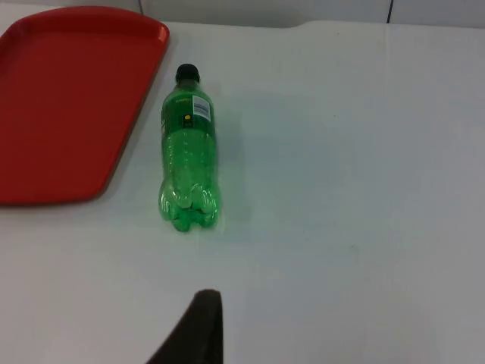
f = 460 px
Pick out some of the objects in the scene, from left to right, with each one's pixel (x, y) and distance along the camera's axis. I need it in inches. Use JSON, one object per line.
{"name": "red tray", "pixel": [75, 83], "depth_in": 25.4}
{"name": "green plastic bottle", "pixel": [189, 192], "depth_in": 18.3}

